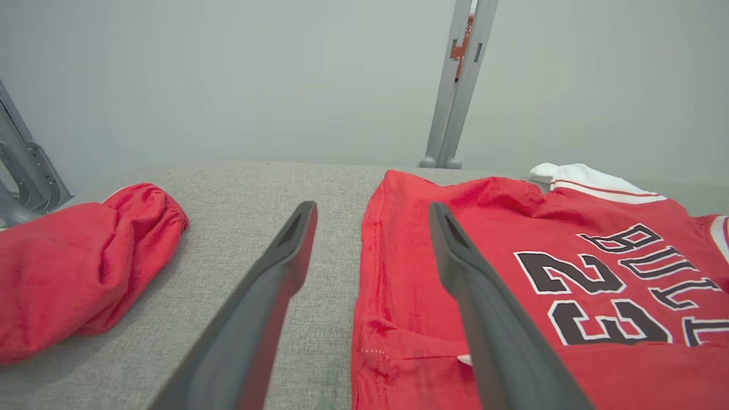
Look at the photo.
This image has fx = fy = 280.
**Could you estimate how far the spot at pixel 361,58 is from the camera?**
56 cm.

**What's the difference between how far the spot at pixel 114,107 is and how far the spot at pixel 60,222 is from the camera?**
39 cm.

**Judge whether the spot at pixel 589,350 lies more than 40 cm away from the camera.**
No.

**Checking: how far is the jersey at 513,245 from the spot at pixel 114,107?**
82 cm.

**Estimate depth: the jersey at 513,245.**
25 cm.

**Of the spot at pixel 365,306 and the spot at pixel 211,76, which lies nearer to the camera?**
The spot at pixel 365,306.

**For this image, determine the depth of the spot at pixel 562,175.**
35 cm.

